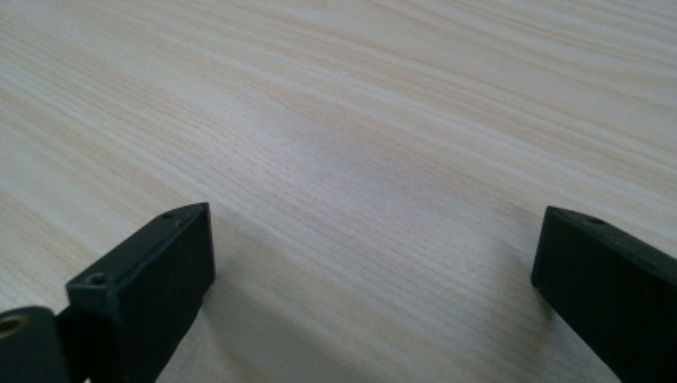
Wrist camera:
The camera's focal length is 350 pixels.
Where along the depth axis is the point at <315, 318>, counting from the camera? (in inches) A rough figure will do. 4 inches
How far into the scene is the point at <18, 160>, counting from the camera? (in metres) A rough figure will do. 0.12 metres
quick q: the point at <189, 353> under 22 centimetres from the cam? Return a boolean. True
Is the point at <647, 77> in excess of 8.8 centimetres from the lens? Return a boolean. True
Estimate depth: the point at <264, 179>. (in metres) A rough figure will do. 0.12 metres
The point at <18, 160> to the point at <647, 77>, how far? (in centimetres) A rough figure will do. 23 centimetres
